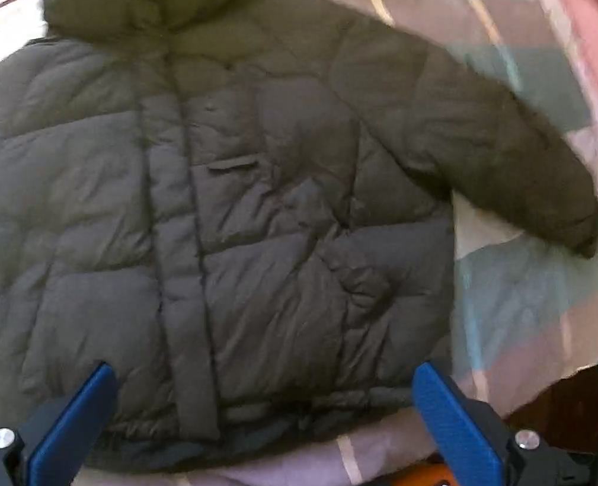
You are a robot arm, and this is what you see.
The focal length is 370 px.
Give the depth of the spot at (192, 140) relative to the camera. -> That's 35.3 cm.
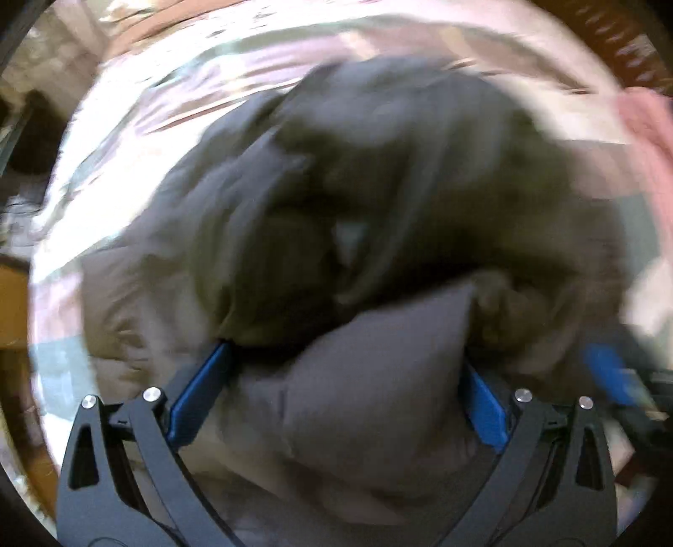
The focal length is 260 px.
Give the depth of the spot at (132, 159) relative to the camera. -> That's 25.3 cm.
